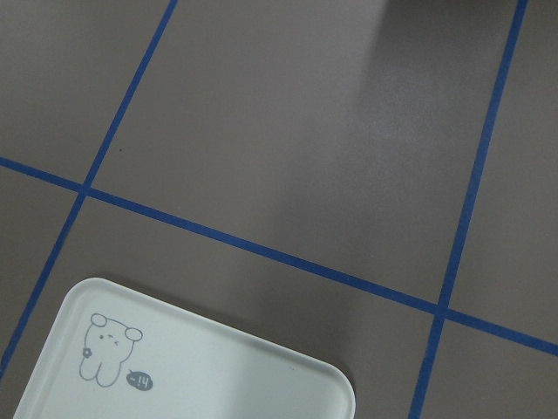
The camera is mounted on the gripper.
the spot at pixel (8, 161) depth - 0.48 m.
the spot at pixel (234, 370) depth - 0.39 m.
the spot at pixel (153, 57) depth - 0.49 m.
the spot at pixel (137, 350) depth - 0.41 m.
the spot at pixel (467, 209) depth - 0.41 m.
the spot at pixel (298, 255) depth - 0.41 m.
